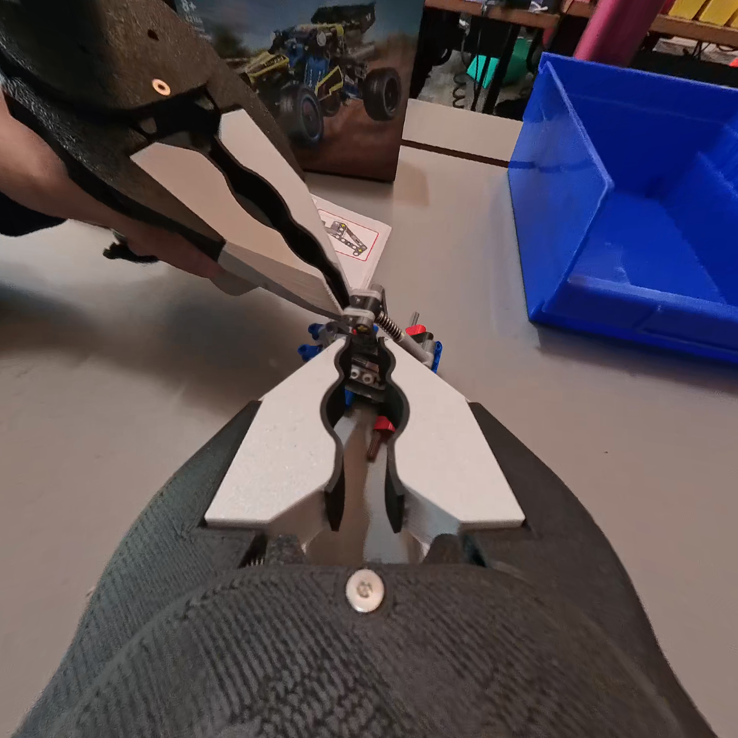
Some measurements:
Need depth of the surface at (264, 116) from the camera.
152 mm.
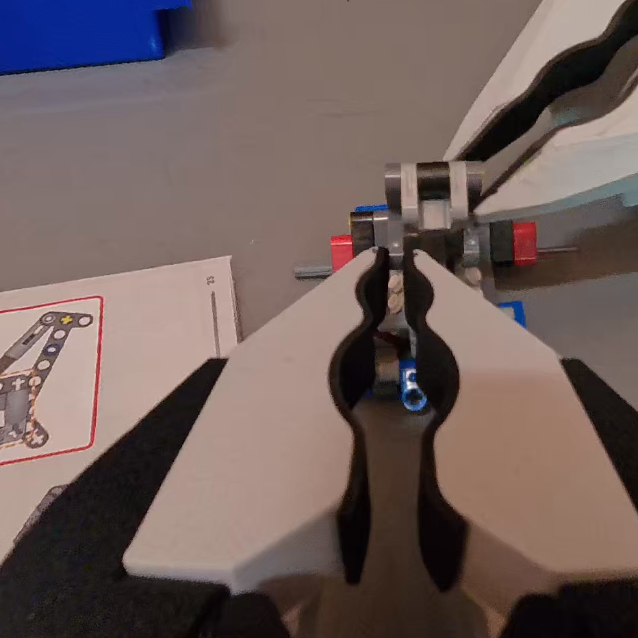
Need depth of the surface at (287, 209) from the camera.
226 mm.
